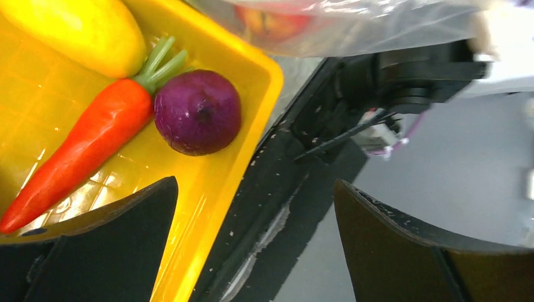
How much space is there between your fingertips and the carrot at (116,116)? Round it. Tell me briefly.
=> The straight-line distance between the gripper tips and the carrot at (116,116) is 0.14 metres.
